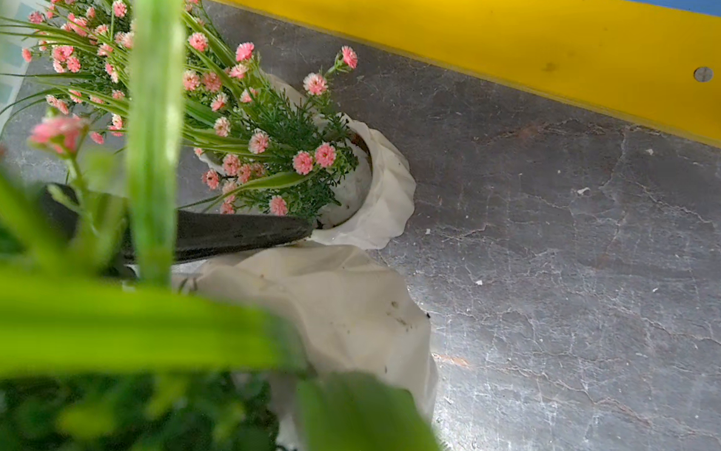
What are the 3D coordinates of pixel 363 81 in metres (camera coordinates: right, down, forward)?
(0.002, -0.123, 0.363)

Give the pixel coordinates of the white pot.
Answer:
[350,315]

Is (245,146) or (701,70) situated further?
(701,70)

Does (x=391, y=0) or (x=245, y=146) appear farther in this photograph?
(x=391, y=0)

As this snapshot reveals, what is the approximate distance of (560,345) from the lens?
288 millimetres

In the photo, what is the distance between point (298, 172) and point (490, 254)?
172mm

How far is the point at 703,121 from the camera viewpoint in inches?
10.19

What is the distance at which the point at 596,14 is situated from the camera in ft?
0.939

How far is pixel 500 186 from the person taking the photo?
1.021ft

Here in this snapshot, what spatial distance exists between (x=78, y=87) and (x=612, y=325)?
0.395 metres

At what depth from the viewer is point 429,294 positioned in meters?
0.325

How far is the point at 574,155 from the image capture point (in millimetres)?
294

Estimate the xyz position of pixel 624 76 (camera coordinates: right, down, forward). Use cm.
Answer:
(18.1, -9.6, 27.7)

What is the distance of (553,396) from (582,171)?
0.147 m

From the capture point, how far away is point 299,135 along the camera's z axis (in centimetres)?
20.6

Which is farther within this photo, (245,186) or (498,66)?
(498,66)

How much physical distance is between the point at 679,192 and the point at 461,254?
0.146m

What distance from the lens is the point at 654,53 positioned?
27.1 centimetres
